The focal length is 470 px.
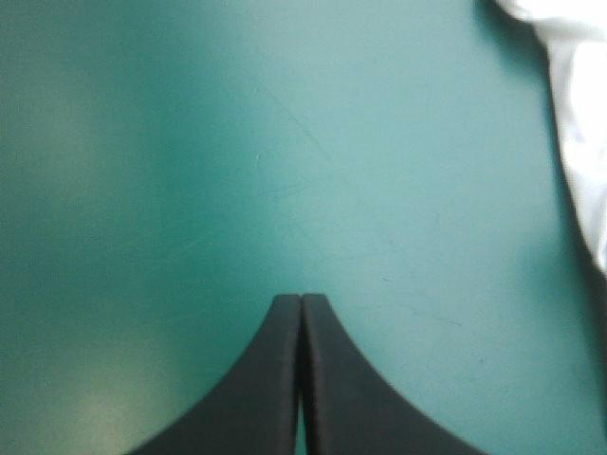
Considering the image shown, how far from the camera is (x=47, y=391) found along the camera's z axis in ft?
0.900

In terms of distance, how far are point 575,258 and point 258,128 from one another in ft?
0.693

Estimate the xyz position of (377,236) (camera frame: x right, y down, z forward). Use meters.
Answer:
(0.048, 0.020, 0.291)

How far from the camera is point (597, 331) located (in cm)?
27.5

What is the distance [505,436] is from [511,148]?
0.171 m

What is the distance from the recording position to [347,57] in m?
0.319

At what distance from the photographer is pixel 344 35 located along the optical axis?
32.3 cm

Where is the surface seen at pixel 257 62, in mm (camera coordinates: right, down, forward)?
(-29, -97, 320)

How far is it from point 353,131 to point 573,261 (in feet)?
0.507

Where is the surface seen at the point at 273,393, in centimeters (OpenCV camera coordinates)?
(-0.4, 3.0, 7.4)

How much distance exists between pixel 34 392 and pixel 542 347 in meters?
0.295

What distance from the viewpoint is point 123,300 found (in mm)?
285

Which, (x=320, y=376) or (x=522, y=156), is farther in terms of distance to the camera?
(x=522, y=156)

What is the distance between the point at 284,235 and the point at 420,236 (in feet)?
0.277

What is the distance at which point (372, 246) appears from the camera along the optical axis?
28.9 cm

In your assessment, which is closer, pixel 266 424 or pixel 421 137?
pixel 266 424

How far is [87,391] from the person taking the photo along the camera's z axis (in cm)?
27.4

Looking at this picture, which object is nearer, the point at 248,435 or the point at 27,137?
the point at 248,435

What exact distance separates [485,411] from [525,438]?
0.025 meters

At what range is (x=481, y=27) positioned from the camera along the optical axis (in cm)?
32.1

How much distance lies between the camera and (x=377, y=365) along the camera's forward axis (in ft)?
0.897
